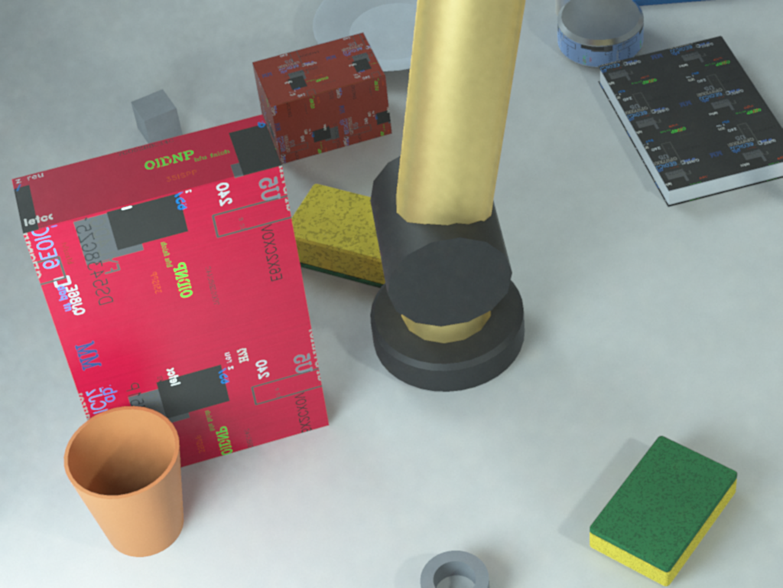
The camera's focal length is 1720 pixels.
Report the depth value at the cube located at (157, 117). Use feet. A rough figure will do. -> Approx. 5 ft
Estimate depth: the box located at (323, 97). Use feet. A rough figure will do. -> Approx. 5 ft
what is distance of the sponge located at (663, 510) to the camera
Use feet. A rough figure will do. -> Approx. 4 ft
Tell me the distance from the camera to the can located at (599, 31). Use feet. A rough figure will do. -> Approx. 6 ft
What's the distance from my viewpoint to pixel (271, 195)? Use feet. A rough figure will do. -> Approx. 4 ft
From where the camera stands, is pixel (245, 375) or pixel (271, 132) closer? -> Pixel (245, 375)
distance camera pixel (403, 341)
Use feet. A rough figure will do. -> Approx. 5 ft
